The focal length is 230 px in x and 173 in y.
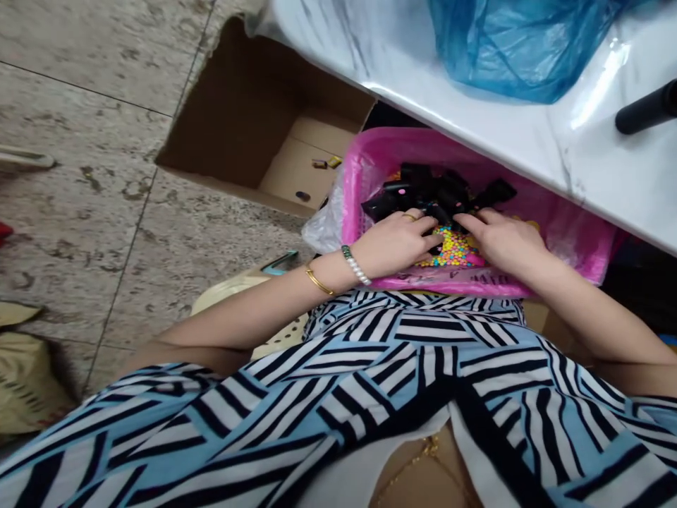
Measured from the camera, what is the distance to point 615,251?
430mm

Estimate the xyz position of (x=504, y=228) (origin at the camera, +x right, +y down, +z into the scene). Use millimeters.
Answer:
(178, -39, 211)

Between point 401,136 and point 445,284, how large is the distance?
24.5cm

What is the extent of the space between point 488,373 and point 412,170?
314 mm

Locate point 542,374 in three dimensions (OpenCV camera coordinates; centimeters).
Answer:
(15.2, 13.0, 13.6)

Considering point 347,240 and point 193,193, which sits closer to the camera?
point 347,240

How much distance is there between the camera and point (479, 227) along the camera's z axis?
0.778 ft

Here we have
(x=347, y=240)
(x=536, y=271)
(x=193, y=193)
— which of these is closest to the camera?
(x=536, y=271)

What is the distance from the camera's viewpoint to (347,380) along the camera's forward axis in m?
0.17

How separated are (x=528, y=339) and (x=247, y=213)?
3.323 ft

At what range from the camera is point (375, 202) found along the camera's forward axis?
0.29m

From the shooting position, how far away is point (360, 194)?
0.30m

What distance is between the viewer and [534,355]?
5.75 inches

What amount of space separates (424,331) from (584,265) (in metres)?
0.27

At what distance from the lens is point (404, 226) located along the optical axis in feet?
0.88

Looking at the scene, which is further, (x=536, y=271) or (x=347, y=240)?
(x=347, y=240)

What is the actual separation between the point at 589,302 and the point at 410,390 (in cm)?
23.1

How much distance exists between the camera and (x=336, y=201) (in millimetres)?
308

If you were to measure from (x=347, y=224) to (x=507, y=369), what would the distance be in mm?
261

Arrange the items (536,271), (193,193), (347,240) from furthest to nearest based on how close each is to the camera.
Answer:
(193,193), (347,240), (536,271)

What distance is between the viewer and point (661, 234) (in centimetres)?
11.6

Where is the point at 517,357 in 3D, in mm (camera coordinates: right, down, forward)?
(136, 114, 147)
